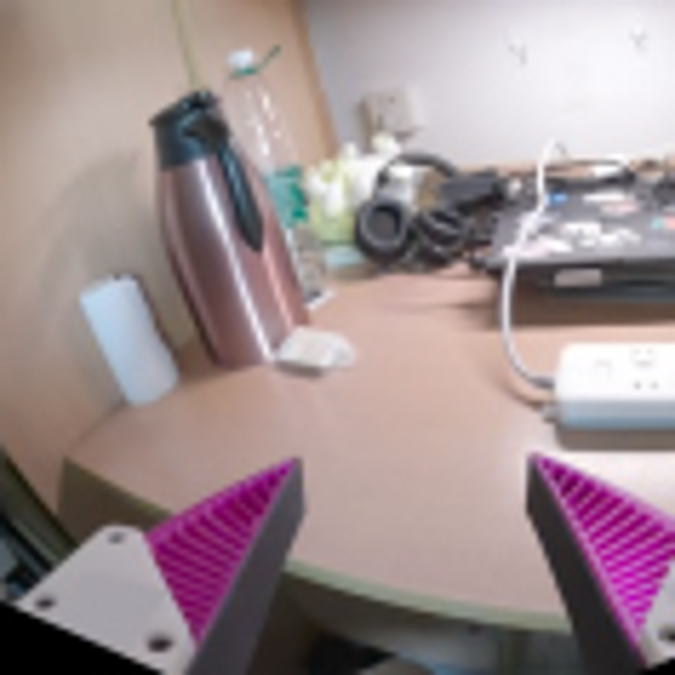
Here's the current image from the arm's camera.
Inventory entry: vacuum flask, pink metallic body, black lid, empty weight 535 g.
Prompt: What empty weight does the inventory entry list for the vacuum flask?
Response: 535 g

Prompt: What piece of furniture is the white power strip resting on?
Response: A desk

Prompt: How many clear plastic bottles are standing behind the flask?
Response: There is one clear plastic bottle behind the flask.

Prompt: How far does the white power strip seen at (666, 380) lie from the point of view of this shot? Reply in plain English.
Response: I'd estimate 300 millimeters.

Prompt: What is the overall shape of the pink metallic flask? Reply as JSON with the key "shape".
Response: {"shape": "cylindrical, narrowing towards the top"}

